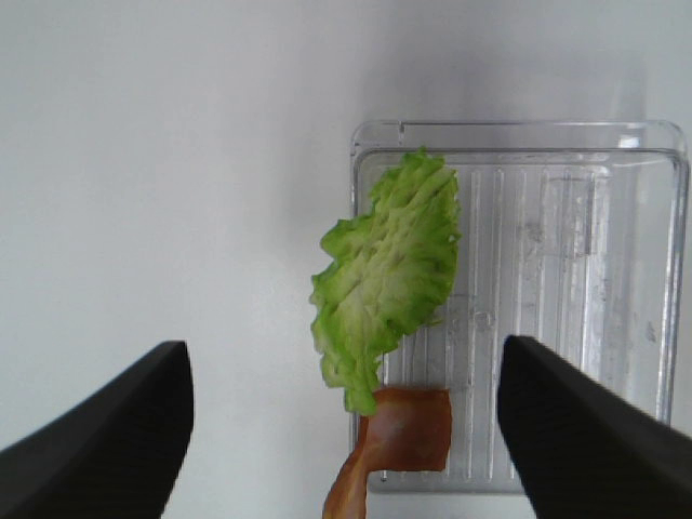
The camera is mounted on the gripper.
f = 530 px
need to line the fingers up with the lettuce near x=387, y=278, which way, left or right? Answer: right
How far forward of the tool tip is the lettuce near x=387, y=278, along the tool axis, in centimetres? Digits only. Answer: 12.0
